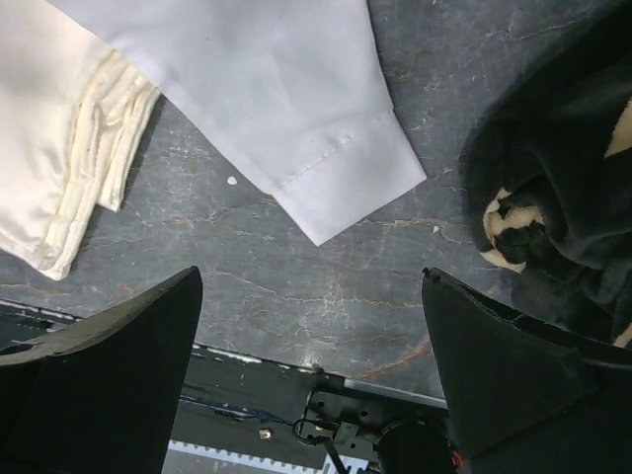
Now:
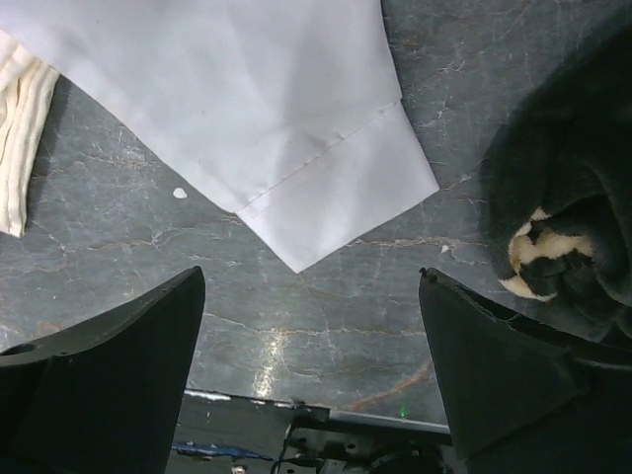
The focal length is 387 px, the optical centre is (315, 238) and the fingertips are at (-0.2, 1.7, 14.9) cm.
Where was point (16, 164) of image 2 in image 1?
[124, 155]
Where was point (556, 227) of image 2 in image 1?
[516, 202]
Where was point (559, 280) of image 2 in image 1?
[527, 250]
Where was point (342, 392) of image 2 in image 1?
[355, 360]
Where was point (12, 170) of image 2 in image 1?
[121, 159]
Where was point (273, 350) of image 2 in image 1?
[297, 316]
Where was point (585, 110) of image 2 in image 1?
[527, 112]
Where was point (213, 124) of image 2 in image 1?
[259, 127]
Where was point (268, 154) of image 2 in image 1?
[297, 149]
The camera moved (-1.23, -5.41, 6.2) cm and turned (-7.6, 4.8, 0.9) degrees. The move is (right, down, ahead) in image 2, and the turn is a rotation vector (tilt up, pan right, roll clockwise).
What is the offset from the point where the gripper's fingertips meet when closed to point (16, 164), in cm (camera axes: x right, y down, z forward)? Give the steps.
Match in image 1: (124, 155)
Lens distortion: small
Corrected for the turn = (124, 155) rotated by (7.6, -4.8, -0.9) degrees = (71, 97)
Parallax in y = 97 - 164 = -67 px
Pixels from centre = 97 - 238 = -141 px
Depth = (focal length * move down - pixels from centre * move ahead) / parallax = (387 * (-5.41) - (-141) * 6.2) / (-67) = (-2093.67 - (-874.2)) / (-67) = -1219.47 / (-67) = 18.2 cm
Right of the camera ~ -14.3 cm
Down from the camera ~ -3.5 cm
From the fingertips = (right, down, depth) - fingertips = (-14.3, -3.5, 18.2) - (-0.2, 1.7, 14.9) = (-14.1, -5.2, 3.3) cm
Between the fingers? no
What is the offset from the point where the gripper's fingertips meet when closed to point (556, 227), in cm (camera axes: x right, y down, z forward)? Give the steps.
Match in image 1: (516, 202)
Lens distortion: small
Corrected for the turn = (516, 202) rotated by (7.6, -4.8, -0.9) degrees = (479, 149)
Parallax in y = 149 - 227 = -78 px
Pixels from centre = 149 - 238 = -89 px
Depth = (focal length * move down - pixels from centre * move ahead) / parallax = (387 * (-5.41) - (-89) * 6.2) / (-78) = (-2093.67 - (-551.8)) / (-78) = -1541.87 / (-78) = 19.8 cm
Right of the camera = (x - centre x) * depth / focal length = (556 - 315) * 19.8 / 387 = 12.3 cm
Down from the camera = (y - centre y) * depth / focal length = (227 - 238) * 19.8 / 387 = -0.6 cm
From the fingertips = (right, down, depth) - fingertips = (12.3, -0.6, 19.8) - (-0.2, 1.7, 14.9) = (12.5, -2.3, 4.9) cm
Between the fingers? no
